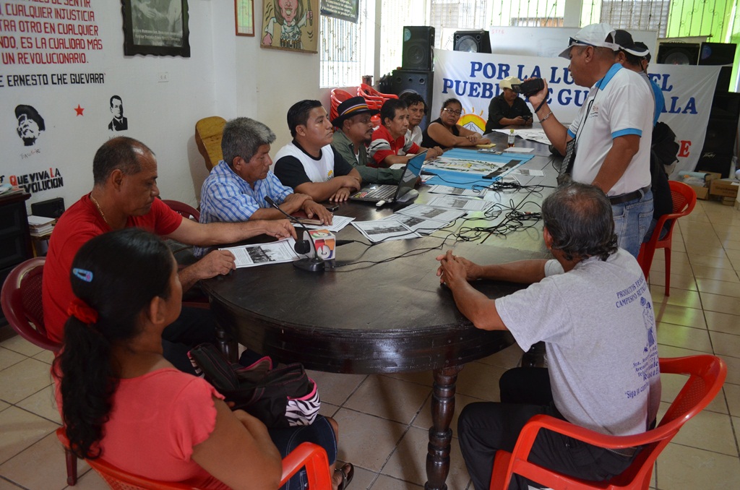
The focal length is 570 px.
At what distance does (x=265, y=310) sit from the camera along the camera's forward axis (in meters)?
1.55

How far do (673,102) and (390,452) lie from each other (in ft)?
21.3

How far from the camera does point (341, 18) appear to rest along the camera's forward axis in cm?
663

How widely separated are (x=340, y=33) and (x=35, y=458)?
18.8ft

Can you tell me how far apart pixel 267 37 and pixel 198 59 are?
0.66 m

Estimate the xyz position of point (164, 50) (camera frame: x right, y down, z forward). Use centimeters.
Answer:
(-146, -139, 405)

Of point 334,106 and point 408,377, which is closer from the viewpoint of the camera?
point 408,377

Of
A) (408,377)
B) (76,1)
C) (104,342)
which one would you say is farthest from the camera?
(76,1)

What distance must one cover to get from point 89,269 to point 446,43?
362 inches

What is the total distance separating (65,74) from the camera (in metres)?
3.35

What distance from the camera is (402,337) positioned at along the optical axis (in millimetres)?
1469

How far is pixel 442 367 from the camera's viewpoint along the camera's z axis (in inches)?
60.8

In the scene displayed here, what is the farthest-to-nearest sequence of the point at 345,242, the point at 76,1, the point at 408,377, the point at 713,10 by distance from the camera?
the point at 713,10
the point at 76,1
the point at 408,377
the point at 345,242

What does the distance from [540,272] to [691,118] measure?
623 cm

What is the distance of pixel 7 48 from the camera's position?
9.77 ft

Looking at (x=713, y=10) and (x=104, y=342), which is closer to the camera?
(x=104, y=342)

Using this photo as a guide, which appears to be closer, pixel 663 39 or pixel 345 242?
pixel 345 242

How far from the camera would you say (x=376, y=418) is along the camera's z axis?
91.4 inches

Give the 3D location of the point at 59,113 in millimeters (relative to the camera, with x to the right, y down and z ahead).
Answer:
(-1833, -775, 3361)

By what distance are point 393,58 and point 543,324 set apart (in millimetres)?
7943

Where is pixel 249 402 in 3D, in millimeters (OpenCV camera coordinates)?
(-285, 372, 1346)

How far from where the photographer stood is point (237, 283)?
1.74 metres

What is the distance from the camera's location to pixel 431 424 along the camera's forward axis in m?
2.28
